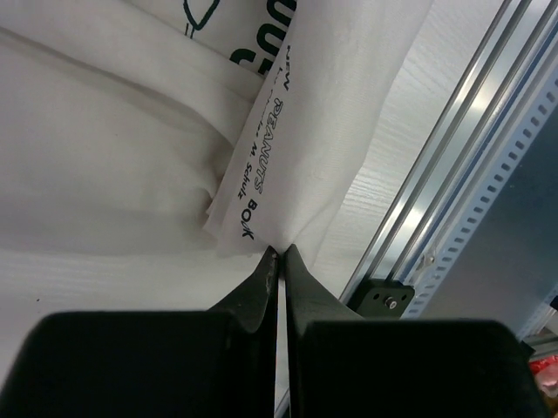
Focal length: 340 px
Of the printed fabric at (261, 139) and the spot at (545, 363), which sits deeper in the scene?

the spot at (545, 363)

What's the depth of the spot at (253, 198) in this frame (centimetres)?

15.1 cm

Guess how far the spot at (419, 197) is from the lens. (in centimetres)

27.1 cm

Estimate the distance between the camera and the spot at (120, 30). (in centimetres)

13.1 cm

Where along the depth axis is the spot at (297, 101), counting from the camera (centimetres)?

13.4 cm

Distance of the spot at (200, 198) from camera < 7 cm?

no

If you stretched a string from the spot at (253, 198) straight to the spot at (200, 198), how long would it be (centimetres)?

4.5 cm

